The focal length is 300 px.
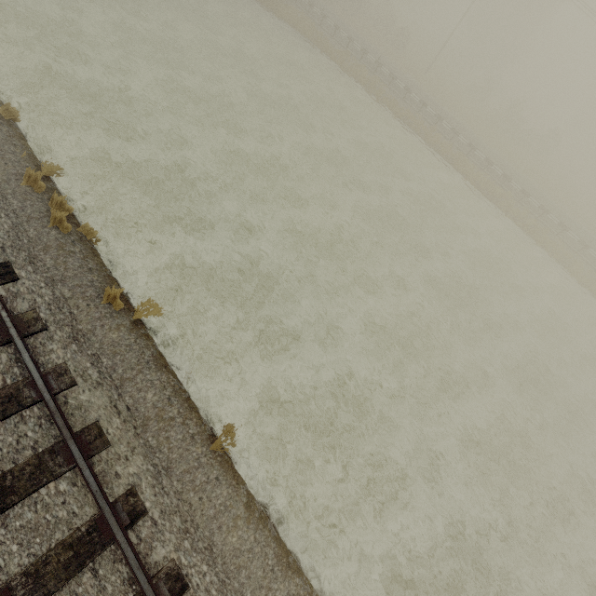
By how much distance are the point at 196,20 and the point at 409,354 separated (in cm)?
2568

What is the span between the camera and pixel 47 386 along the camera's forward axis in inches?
227

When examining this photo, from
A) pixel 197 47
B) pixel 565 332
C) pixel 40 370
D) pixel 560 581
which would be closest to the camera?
pixel 40 370

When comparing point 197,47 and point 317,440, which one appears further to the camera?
point 197,47

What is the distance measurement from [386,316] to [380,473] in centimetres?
596

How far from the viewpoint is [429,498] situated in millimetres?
8977

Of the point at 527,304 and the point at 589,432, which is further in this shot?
the point at 527,304

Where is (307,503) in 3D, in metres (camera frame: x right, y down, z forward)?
(0.25, 5.30, 7.69)

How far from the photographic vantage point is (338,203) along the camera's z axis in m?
15.7

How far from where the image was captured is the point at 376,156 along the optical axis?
2041cm

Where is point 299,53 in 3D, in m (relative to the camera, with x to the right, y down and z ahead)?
(0.12, -20.61, 25.12)

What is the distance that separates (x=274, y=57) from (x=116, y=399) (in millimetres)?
26298

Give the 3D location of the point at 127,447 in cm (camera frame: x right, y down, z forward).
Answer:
(-333, 291, 581)

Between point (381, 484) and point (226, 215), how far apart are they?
10.8m

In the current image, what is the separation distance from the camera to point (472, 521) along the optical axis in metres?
9.07

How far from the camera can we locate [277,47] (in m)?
23.9

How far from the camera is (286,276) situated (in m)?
11.6

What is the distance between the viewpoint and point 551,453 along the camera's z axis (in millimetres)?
11781

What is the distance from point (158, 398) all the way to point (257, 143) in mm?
13835

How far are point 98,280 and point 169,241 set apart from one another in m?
3.14

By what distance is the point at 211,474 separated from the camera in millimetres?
6281

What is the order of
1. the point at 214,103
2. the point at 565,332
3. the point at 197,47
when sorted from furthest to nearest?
1. the point at 197,47
2. the point at 565,332
3. the point at 214,103

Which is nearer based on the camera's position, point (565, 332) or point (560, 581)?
point (560, 581)
